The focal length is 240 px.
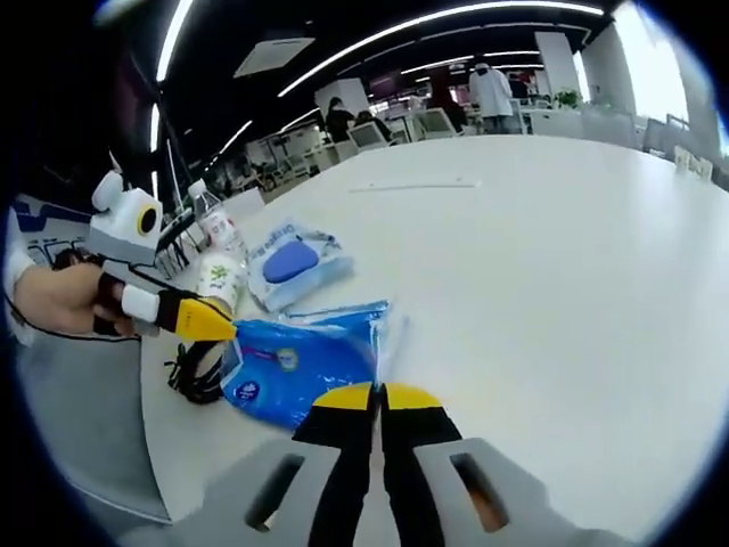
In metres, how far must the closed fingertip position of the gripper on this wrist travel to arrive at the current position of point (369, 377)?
0.02

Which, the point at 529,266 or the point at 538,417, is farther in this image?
the point at 529,266

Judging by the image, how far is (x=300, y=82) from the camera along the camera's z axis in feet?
12.55

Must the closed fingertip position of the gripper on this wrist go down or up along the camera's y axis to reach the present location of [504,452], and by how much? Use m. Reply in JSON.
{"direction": "down", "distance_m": 0.034}

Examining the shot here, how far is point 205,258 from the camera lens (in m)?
0.27

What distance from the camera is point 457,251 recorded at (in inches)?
8.97

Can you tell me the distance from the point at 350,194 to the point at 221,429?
0.49 metres

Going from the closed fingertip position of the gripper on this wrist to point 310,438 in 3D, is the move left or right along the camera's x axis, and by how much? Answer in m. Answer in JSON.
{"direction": "left", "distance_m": 0.032}

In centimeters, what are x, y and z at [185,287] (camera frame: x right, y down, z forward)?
(-45.9, 2.5, 44.6)

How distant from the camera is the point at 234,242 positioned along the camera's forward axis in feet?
1.19

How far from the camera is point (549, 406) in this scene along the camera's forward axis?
0.09m

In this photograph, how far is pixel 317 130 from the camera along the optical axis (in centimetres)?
486.2

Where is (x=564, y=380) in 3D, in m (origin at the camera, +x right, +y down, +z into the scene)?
(0.111, 0.060, 0.098)

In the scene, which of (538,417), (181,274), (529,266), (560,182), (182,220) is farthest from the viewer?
(181,274)

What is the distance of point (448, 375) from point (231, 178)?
6101 millimetres

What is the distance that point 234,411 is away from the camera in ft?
0.49

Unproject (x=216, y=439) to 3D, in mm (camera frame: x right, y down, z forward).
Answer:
(-129, 132, 130)

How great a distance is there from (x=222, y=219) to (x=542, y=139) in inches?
35.73

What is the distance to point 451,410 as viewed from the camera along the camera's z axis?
115mm

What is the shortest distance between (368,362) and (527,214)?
247 millimetres

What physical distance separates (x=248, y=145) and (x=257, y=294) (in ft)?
19.78

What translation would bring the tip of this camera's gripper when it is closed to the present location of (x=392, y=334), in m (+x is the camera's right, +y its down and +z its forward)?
(0.001, -0.013, 0.045)

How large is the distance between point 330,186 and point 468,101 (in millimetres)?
2920

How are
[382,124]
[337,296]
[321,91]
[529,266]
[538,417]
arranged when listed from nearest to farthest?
[538,417] → [529,266] → [337,296] → [382,124] → [321,91]

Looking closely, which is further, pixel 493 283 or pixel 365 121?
pixel 365 121

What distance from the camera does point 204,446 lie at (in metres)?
0.12

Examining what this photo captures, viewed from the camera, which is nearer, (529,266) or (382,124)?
(529,266)
